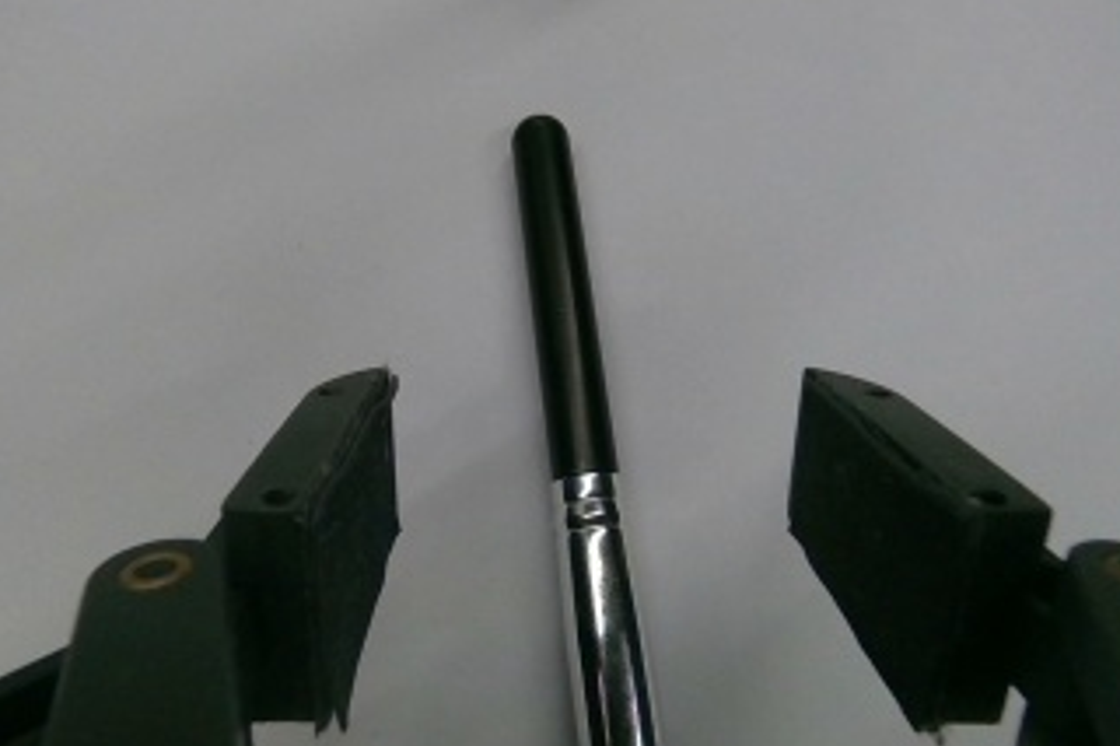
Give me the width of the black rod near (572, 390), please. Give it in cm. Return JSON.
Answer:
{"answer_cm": 1.1}
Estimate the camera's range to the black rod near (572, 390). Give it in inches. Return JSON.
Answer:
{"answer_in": 5.4}
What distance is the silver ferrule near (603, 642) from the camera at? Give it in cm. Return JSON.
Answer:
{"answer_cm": 12.5}
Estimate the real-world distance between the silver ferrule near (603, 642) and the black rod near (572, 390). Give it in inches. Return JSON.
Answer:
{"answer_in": 1.7}
